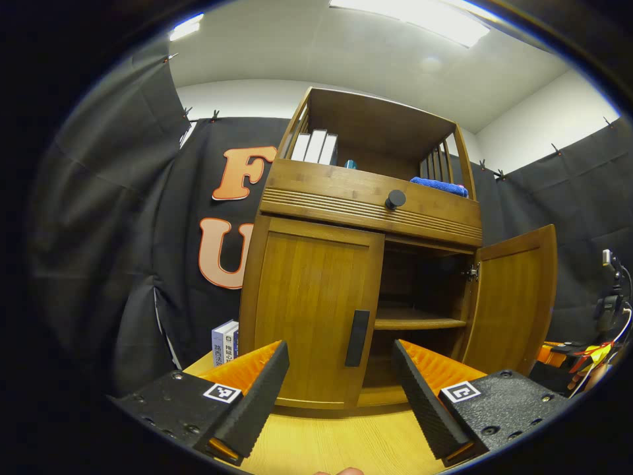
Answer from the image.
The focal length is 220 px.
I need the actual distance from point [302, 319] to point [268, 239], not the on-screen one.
19.1 cm.
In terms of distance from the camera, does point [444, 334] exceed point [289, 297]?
Yes.
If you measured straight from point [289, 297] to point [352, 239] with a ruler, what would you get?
18.2 cm.
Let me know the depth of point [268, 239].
41.4 cm.
